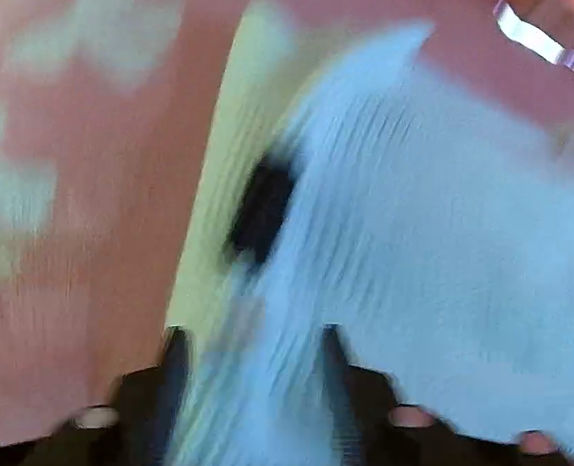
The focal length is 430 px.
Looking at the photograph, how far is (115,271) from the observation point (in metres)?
0.175

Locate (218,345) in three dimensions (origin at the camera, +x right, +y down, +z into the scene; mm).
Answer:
(-27, 46, 168)

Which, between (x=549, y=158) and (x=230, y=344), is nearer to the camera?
(x=230, y=344)

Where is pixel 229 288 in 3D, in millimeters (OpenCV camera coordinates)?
(-24, 23, 179)

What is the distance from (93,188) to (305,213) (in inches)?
4.03

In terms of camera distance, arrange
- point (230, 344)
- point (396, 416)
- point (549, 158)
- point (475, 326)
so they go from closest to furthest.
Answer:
point (396, 416) < point (230, 344) < point (475, 326) < point (549, 158)

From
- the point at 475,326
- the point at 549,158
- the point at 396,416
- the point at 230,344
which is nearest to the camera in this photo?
the point at 396,416

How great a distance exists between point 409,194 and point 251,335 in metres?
0.119

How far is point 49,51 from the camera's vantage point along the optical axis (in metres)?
0.208

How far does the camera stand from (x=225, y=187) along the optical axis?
0.204 m

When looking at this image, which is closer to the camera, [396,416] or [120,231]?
[396,416]

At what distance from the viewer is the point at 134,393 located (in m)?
0.086

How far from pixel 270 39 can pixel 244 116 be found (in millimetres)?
73

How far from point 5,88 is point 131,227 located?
0.373 feet

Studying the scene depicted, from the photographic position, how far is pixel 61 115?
195 mm

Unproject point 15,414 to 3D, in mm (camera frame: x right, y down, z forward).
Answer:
(-107, 74, 136)

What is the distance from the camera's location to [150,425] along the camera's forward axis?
7.6cm

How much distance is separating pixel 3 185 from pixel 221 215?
0.353 ft

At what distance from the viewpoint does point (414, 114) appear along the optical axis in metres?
0.262

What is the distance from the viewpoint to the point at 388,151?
238mm

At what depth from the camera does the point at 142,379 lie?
0.092 m

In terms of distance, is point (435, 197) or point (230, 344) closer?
point (230, 344)

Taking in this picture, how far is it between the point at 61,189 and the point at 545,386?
292 mm
